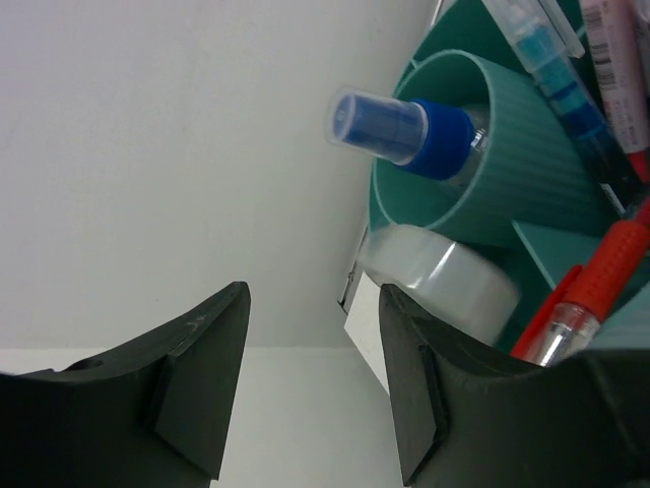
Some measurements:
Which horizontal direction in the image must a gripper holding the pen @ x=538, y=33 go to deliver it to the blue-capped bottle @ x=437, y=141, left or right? left
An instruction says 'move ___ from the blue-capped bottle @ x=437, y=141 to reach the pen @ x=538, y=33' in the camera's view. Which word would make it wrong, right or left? left
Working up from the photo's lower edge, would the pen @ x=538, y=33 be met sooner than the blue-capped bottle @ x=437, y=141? no
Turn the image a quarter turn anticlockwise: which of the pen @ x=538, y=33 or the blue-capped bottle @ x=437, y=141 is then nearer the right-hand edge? the blue-capped bottle
